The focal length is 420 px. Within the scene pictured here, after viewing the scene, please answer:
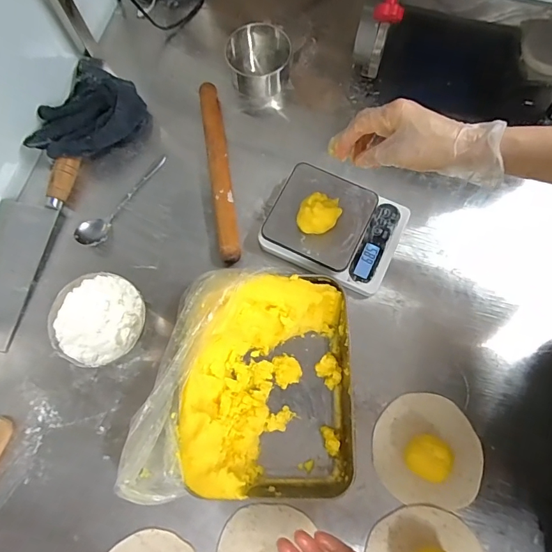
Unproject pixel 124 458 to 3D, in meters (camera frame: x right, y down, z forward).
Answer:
(-0.166, 0.199, 0.459)

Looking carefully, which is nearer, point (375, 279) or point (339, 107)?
point (375, 279)

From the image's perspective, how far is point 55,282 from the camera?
1.882 ft

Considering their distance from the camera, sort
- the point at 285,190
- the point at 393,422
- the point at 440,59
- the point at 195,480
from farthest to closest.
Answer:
the point at 440,59, the point at 285,190, the point at 393,422, the point at 195,480

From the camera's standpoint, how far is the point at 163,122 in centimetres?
85.5

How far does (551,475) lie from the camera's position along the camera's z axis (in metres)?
0.483

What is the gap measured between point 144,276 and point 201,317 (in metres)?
0.145

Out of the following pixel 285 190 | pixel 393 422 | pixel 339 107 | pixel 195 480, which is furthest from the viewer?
pixel 339 107

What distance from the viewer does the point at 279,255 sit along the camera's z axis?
0.567 metres

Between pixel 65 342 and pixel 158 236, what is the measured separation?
0.184 meters

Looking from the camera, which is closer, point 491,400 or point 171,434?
point 171,434

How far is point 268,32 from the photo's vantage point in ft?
2.137

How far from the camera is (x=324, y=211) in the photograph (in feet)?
1.690

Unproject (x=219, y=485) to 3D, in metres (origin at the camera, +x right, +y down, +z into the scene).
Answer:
(-0.060, 0.221, 0.444)

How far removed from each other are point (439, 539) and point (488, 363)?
21.2 cm

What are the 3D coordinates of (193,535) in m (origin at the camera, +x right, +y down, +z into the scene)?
(-0.096, 0.300, 0.486)

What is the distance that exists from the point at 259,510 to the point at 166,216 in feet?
1.310

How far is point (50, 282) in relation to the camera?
0.575 metres

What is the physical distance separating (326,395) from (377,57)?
490 millimetres

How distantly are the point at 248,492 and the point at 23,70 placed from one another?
695mm

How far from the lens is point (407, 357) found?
1.769 ft

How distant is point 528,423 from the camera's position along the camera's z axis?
49.9 centimetres
